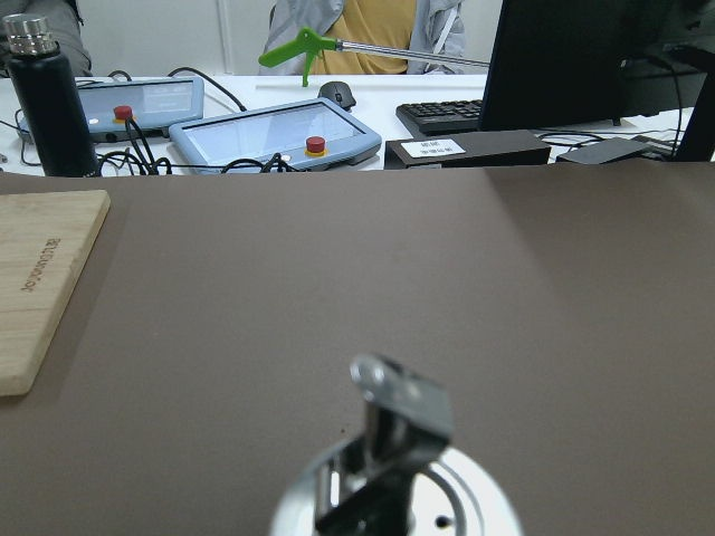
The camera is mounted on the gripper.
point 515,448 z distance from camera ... 30.5 centimetres.
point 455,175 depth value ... 58.2 centimetres.
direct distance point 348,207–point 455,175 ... 14.1 centimetres.
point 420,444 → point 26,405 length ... 26.7 centimetres.
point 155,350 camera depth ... 35.8 centimetres.
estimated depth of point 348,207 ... 52.2 centimetres.
